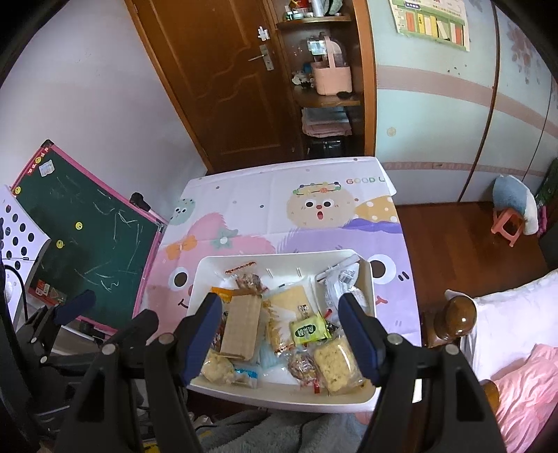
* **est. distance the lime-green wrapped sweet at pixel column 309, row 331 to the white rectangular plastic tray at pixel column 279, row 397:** 12 cm
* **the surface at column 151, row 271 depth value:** 53 cm
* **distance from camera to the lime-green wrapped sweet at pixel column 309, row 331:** 32 cm
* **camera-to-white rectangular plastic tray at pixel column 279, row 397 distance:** 27 cm
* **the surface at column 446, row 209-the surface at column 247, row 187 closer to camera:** the surface at column 247, row 187
